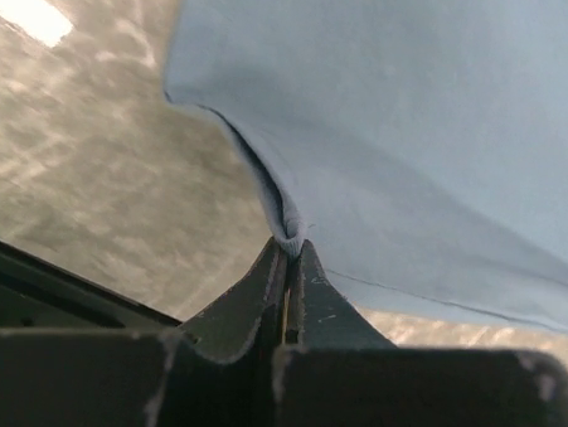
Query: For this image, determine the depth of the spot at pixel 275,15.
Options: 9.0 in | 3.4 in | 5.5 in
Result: 9.0 in
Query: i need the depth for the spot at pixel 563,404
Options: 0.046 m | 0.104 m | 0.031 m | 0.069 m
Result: 0.031 m
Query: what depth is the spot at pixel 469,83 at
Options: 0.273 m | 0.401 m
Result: 0.273 m
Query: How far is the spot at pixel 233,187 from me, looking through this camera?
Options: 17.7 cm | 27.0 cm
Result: 27.0 cm
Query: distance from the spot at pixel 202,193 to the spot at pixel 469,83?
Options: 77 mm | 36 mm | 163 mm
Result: 163 mm
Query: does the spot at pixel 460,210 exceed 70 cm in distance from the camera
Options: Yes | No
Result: No
